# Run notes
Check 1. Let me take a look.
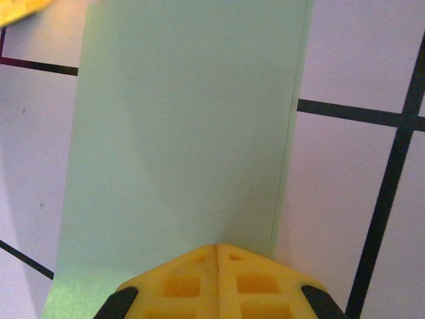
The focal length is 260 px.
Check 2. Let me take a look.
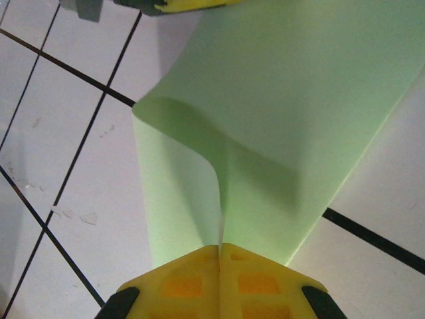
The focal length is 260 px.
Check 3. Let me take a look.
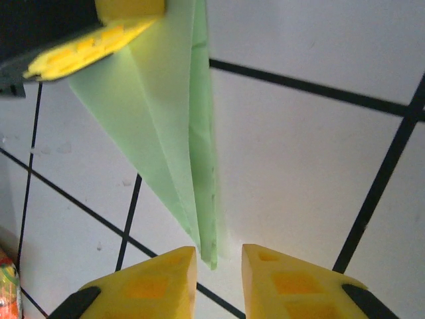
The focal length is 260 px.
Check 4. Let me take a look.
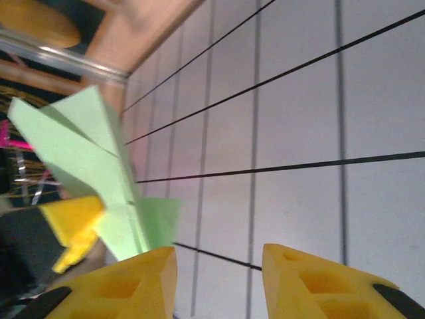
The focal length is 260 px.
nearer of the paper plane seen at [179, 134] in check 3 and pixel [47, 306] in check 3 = the paper plane seen at [179, 134] in check 3
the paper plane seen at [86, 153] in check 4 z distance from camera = 205 mm
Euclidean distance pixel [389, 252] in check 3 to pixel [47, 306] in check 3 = 221 mm
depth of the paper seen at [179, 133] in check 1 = 89 mm
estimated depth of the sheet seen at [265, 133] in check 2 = 101 mm
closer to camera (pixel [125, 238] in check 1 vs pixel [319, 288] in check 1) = pixel [319, 288] in check 1
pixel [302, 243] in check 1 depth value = 73 mm
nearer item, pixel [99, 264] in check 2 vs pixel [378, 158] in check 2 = pixel [378, 158] in check 2
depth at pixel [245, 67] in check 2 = 111 mm
